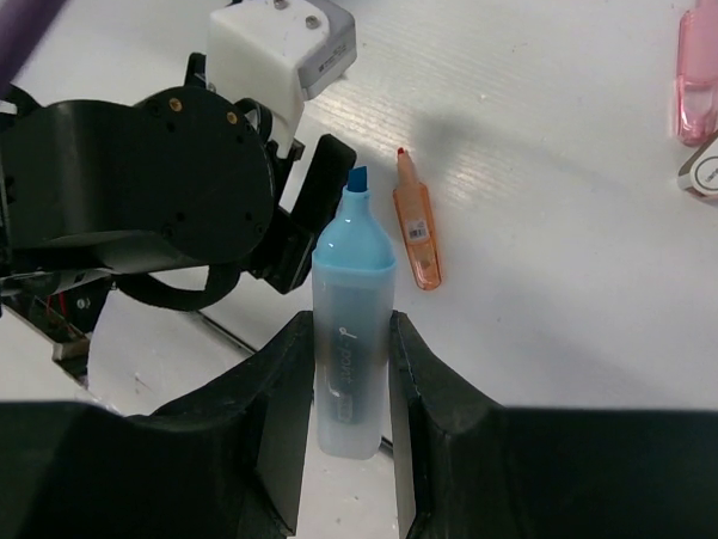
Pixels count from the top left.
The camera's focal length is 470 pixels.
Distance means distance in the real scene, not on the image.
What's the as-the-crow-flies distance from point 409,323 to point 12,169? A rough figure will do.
0.13 meters
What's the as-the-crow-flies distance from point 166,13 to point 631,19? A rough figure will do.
0.40 meters
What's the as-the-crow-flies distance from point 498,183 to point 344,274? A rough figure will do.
0.25 meters
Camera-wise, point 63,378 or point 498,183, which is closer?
point 498,183
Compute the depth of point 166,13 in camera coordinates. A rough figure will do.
0.45 meters
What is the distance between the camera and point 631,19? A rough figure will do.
0.31 meters
